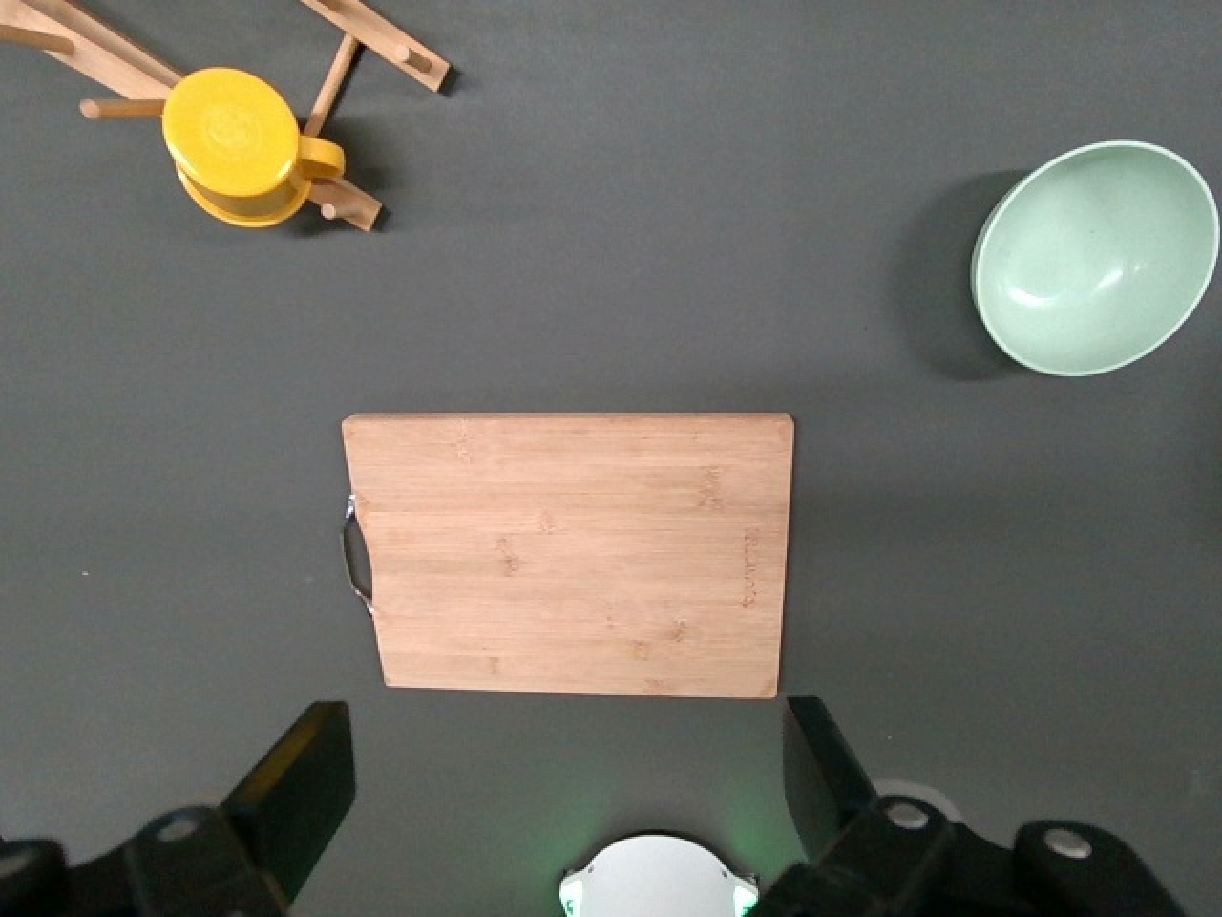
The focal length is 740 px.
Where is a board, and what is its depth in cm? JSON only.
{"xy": [558, 553], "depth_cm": 57.1}
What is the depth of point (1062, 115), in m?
0.45
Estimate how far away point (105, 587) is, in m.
0.63
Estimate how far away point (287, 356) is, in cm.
54.6
